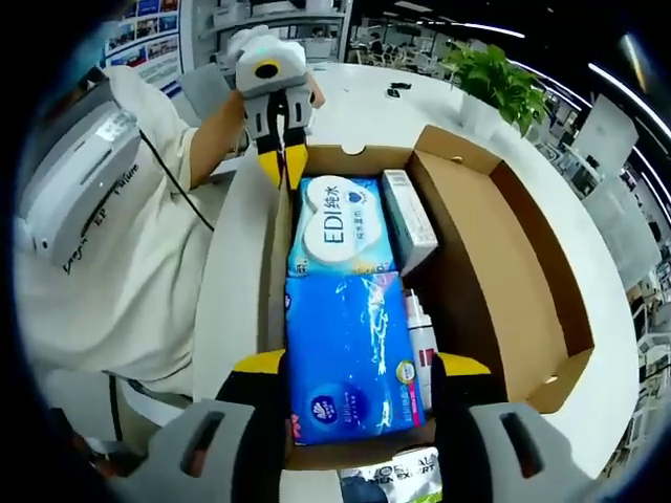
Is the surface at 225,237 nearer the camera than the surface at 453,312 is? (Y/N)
N
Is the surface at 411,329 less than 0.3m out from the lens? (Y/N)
Y
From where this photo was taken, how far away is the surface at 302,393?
Around 0.125m
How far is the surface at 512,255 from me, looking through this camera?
Around 0.195m
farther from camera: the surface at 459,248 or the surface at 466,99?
The surface at 466,99
